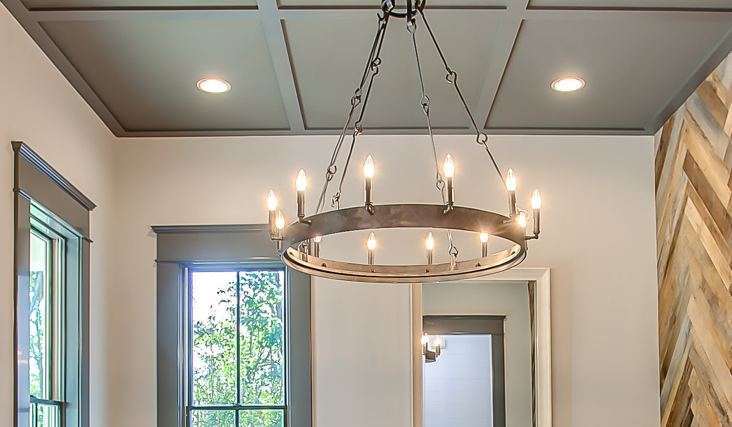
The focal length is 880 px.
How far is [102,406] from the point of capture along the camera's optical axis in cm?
375

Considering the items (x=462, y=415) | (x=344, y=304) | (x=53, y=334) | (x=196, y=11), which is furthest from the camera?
(x=462, y=415)

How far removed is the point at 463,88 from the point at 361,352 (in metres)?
1.27

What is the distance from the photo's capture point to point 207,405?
3.97 meters

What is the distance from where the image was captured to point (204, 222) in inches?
158

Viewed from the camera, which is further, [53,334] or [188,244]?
[188,244]

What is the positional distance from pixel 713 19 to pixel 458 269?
1.23 m

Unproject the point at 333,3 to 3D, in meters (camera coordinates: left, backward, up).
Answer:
(0.10, -2.80, 0.67)

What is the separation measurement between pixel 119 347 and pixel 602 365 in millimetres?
2140

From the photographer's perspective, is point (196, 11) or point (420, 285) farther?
point (420, 285)

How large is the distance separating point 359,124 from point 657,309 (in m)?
2.07

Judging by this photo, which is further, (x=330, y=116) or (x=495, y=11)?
(x=330, y=116)

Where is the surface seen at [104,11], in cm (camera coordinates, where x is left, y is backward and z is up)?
(83, -280, 64)

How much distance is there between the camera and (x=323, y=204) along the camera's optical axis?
396cm

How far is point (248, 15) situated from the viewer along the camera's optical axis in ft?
9.40

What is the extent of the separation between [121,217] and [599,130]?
222 cm

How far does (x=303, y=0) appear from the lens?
9.15ft

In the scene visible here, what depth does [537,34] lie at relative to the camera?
9.86ft

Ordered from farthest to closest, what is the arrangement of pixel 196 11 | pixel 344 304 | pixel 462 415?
pixel 462 415 > pixel 344 304 > pixel 196 11

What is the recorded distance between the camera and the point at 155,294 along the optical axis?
3.95 metres

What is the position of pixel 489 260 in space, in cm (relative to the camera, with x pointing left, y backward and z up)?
(-35, -248, -13)

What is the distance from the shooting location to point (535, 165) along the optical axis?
4047 millimetres

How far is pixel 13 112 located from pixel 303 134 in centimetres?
152
